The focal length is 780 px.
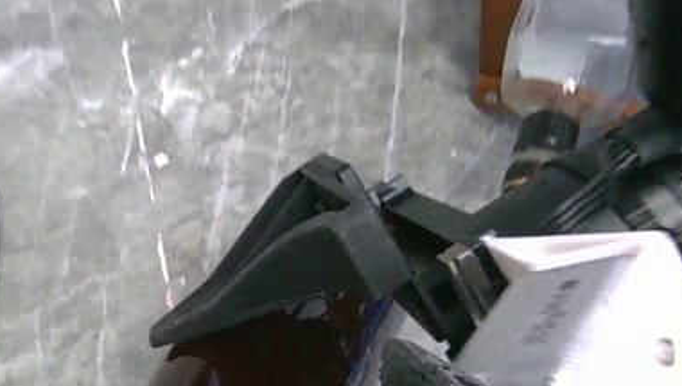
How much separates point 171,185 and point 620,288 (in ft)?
0.90

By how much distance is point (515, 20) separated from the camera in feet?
1.55

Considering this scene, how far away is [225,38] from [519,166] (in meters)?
0.17

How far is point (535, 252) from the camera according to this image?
170 millimetres

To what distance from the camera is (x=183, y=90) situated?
0.40 meters

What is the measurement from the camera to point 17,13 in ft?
1.15

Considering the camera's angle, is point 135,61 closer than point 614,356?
No

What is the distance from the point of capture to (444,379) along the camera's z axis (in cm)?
12.1

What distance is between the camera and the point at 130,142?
37.0cm

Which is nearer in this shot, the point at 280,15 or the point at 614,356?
the point at 614,356

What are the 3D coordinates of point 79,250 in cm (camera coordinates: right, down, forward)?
(-11.9, 2.6, 33.9)

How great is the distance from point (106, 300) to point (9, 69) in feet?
0.38

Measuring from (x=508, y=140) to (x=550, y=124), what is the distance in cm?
11.3

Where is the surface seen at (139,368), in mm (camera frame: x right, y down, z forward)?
(-92, 80, 341)

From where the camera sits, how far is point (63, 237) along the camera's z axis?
33.6 centimetres

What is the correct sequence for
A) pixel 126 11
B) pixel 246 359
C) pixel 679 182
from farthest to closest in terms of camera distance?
pixel 126 11 > pixel 246 359 > pixel 679 182

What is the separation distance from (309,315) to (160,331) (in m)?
0.05

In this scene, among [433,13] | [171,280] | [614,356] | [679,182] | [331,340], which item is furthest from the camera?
[433,13]

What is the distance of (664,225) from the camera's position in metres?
0.21

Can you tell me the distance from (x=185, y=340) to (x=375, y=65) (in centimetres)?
27.8

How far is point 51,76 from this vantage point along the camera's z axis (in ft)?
1.16

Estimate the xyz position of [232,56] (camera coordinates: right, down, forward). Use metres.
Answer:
(-0.060, -0.073, 0.423)

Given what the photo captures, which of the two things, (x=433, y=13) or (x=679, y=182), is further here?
(x=433, y=13)
